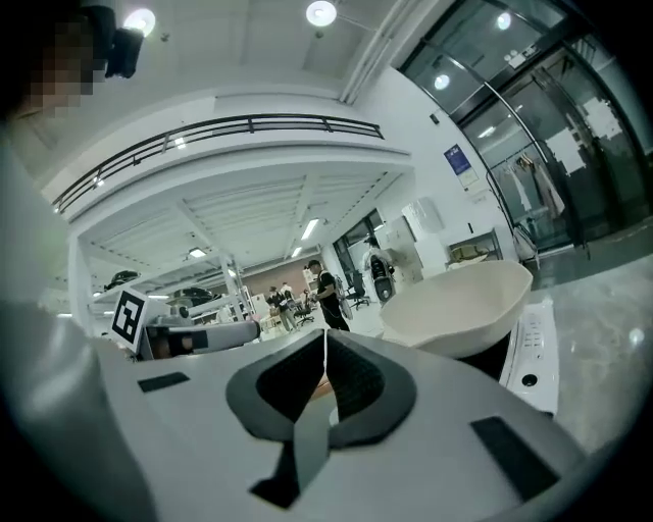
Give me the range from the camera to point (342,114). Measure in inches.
about 95.7in
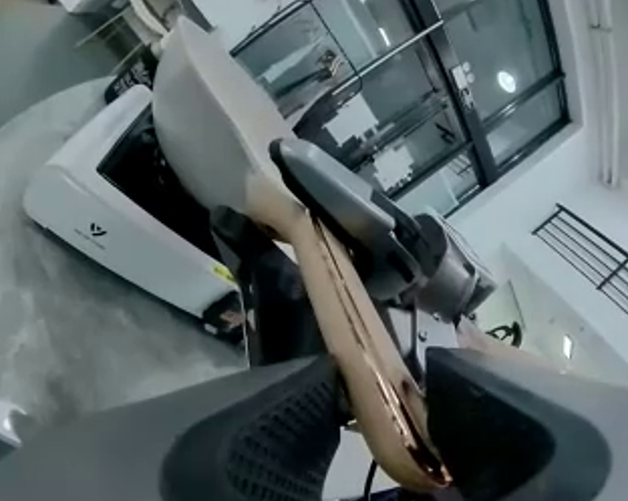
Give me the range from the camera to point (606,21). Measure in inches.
about 72.1in
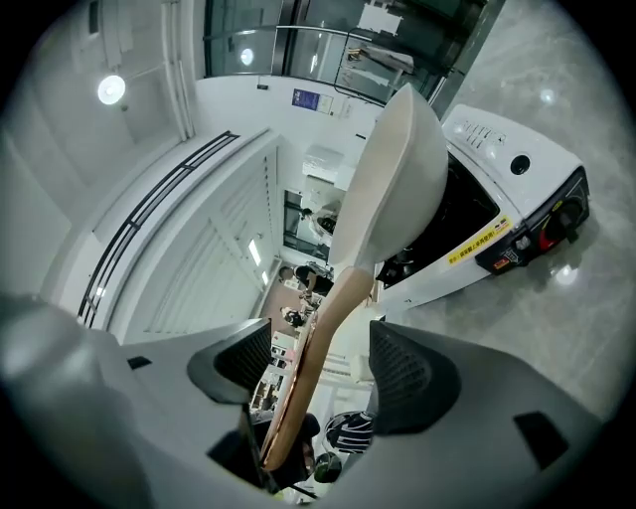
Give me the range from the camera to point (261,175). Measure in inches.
about 114.4in
